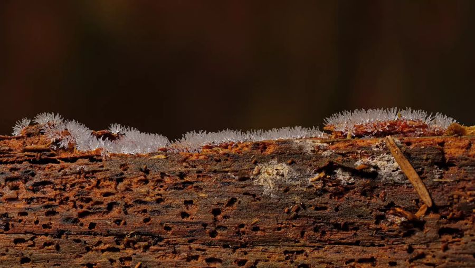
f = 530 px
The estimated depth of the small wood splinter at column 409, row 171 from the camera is 7.3 centimeters.
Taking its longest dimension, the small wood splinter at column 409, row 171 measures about 1.1 centimeters.
